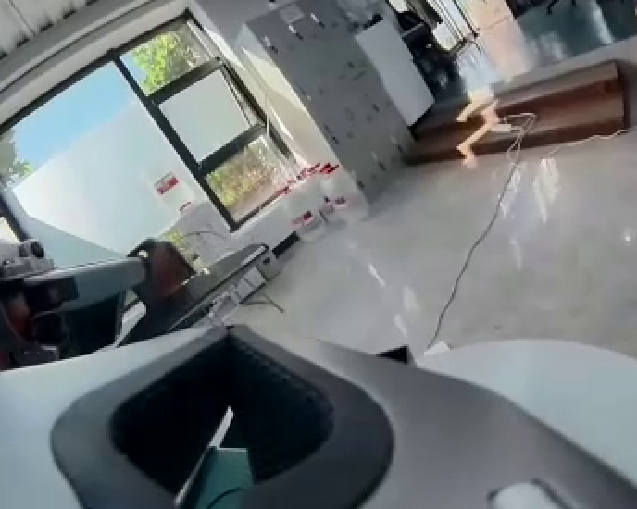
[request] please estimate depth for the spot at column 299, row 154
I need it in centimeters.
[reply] Approximately 257.3cm.
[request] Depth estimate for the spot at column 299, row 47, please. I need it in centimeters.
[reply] 189.3cm from the camera.
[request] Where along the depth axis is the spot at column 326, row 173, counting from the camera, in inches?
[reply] The spot at column 326, row 173 sits about 85.6in away.
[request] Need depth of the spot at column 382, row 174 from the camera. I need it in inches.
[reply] I'd estimate 97.7in.
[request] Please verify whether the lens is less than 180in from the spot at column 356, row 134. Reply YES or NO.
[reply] YES.
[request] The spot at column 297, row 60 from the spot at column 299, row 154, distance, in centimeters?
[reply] ~89.1cm
